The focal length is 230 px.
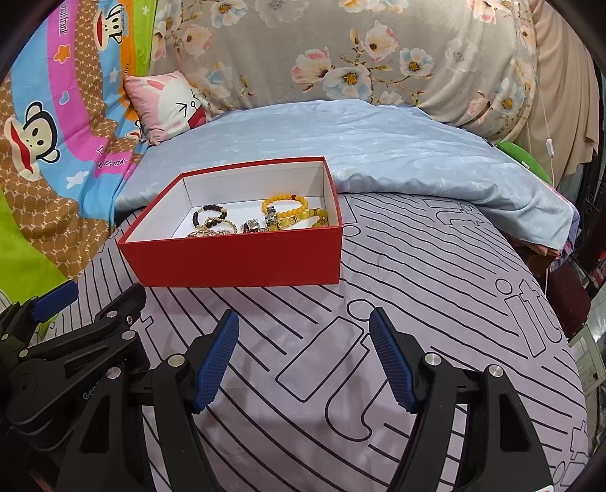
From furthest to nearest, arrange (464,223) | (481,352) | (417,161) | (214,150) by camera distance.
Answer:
(214,150)
(417,161)
(464,223)
(481,352)

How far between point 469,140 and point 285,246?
0.938 m

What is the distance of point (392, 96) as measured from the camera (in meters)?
0.862

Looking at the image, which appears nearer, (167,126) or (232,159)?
(232,159)

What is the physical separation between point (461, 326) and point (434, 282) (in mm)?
57

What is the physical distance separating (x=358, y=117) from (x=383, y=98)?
0.343 metres

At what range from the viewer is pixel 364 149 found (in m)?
0.445

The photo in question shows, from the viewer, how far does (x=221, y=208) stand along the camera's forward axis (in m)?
0.337

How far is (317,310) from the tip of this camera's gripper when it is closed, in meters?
0.074

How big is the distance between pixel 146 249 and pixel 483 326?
330 millimetres

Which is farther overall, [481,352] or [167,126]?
[167,126]

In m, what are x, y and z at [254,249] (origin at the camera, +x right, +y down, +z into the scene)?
(-0.041, -0.005, 0.192)

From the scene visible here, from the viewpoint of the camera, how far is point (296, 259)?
7.92 inches

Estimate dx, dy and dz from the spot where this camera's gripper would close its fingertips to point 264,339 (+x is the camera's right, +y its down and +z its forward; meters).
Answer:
(-0.034, 0.033, 0.052)

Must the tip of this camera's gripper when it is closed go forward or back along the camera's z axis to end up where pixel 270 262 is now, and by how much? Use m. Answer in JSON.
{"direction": "forward", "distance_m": 0.074}

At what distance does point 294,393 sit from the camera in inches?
5.79

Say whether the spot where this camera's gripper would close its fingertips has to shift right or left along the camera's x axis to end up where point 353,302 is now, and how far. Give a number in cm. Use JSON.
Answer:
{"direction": "right", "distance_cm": 4.3}

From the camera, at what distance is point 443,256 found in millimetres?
241

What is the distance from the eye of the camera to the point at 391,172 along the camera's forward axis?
0.353 meters

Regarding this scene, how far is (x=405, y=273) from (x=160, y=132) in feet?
3.046

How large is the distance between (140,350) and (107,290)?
0.759ft

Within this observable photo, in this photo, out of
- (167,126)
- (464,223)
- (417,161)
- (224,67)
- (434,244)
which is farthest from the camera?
(224,67)

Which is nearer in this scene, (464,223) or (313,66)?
(464,223)

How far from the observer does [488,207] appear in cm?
34.2

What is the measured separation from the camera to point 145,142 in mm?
645

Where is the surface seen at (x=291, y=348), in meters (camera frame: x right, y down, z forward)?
(-0.010, 0.074, 0.175)

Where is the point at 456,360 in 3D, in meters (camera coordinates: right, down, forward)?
(0.124, 0.087, 0.149)
